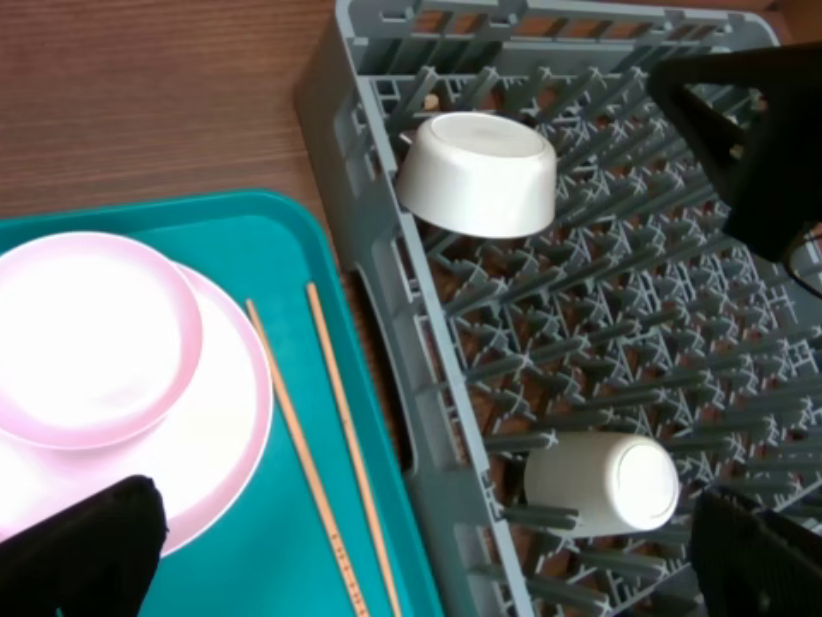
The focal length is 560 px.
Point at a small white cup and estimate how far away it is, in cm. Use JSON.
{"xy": [480, 168], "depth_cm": 37.5}
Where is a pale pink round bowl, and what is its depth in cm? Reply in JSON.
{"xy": [76, 331], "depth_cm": 33.7}
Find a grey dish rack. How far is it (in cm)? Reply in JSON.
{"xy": [612, 324], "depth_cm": 49.1}
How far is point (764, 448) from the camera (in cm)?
55.0
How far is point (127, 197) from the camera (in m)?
0.375
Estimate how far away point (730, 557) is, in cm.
8.4
